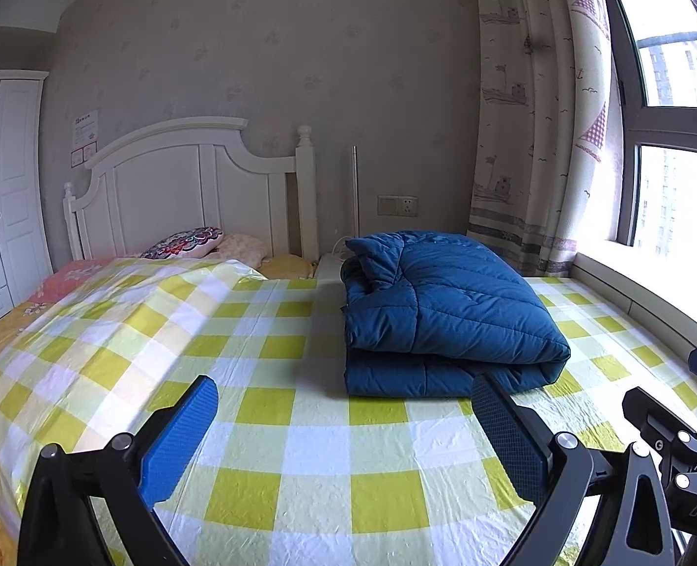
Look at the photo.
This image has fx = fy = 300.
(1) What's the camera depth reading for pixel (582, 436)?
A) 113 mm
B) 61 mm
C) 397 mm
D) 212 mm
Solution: D
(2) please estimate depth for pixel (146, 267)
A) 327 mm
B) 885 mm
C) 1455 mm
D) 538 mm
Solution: D
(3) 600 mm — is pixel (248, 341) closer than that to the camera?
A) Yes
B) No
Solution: A
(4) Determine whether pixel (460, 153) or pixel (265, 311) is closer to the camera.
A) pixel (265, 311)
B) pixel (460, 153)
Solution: A
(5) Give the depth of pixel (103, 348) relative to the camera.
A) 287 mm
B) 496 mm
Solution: A
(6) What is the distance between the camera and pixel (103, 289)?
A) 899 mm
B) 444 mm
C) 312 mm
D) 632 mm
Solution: B
